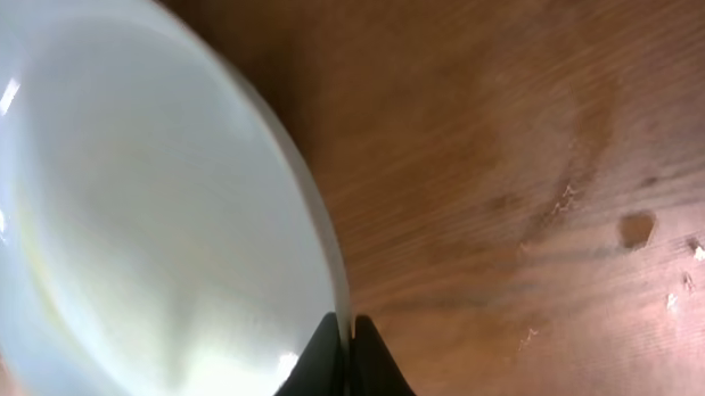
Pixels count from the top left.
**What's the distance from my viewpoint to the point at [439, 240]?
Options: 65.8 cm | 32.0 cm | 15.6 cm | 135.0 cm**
15.6 cm

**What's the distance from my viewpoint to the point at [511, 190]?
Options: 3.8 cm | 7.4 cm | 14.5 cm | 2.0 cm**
14.5 cm

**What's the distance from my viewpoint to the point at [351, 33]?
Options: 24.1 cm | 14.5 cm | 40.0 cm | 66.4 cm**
14.5 cm

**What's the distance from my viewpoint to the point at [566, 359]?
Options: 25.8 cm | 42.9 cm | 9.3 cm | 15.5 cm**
15.5 cm

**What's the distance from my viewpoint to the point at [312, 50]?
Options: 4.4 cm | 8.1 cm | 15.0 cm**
15.0 cm

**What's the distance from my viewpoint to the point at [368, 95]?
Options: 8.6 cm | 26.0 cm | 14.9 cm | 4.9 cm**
14.9 cm

